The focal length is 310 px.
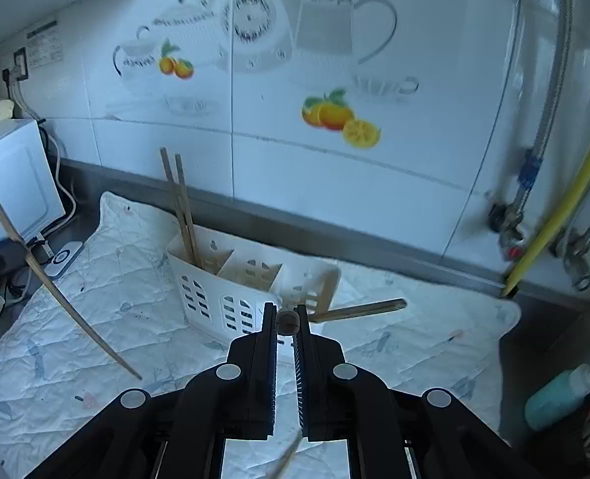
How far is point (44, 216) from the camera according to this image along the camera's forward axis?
1.648 feet

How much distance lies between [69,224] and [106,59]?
39.0cm

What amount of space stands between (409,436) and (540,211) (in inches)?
15.49

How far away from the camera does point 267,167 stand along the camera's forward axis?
0.421m

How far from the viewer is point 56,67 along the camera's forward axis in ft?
1.360

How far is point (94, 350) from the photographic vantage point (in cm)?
35.1

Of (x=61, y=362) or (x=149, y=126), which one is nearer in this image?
(x=61, y=362)

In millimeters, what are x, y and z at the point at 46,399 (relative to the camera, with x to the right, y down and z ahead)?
(-338, 223, 272)

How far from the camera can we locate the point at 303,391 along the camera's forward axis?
0.077 meters

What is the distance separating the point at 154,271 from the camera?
0.482 m

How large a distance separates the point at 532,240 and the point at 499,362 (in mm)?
207

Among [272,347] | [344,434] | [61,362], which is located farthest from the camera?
[61,362]

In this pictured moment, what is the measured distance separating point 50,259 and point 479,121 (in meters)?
0.732

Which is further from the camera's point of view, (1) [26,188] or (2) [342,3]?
(1) [26,188]

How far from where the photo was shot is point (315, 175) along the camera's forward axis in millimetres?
405

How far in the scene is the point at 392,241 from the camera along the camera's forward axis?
423mm

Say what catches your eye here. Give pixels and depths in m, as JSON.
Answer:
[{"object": "perforated white plastic caddy", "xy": [232, 296], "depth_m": 0.319}, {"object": "quilted cloth mat", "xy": [123, 296], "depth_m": 0.432}]

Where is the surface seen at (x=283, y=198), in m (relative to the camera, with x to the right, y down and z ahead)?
(-0.016, -0.059, 0.444)
